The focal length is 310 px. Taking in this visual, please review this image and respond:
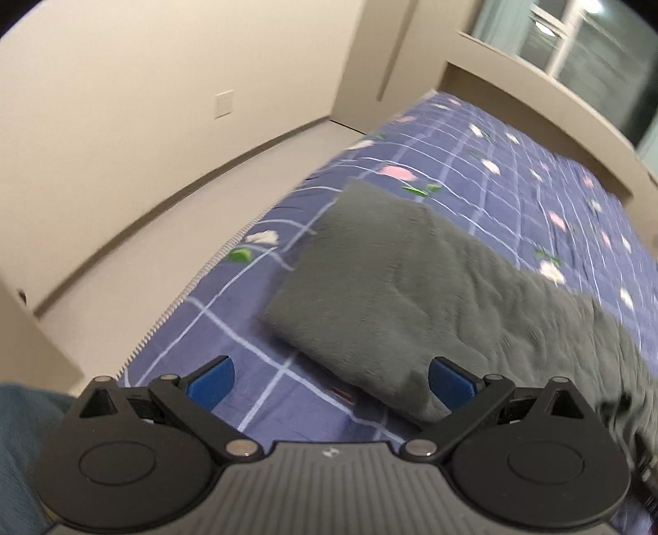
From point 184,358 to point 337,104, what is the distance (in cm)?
190.4

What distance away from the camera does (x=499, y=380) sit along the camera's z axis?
89mm

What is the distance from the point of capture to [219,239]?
0.94 m

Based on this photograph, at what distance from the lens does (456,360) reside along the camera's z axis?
0.535ft

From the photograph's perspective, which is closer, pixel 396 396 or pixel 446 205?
pixel 396 396

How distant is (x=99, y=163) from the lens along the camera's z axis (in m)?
0.61

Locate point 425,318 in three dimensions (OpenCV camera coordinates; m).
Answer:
(0.054, 0.020, 0.170)

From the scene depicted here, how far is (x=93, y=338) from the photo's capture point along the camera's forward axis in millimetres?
624

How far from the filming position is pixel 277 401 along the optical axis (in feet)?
0.50

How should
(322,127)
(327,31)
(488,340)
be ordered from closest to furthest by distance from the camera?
1. (488,340)
2. (327,31)
3. (322,127)

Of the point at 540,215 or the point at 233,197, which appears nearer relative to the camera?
the point at 540,215

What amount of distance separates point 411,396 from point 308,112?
1.68 meters

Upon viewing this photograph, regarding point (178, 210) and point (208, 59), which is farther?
point (178, 210)

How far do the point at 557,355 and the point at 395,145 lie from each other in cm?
35.6

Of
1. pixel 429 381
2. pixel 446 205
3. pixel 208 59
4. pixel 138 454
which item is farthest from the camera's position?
pixel 208 59

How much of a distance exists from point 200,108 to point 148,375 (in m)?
1.03

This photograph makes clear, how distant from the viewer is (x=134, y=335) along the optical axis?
0.67 metres

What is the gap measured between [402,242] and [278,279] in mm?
87

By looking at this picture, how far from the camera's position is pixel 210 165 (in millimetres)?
1086

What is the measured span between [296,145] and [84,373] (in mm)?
1368

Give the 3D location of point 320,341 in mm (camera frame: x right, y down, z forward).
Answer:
(-6, 29, 157)

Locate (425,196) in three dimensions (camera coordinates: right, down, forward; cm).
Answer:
(10.2, -9.7, 31.7)

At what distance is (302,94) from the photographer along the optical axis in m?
1.34
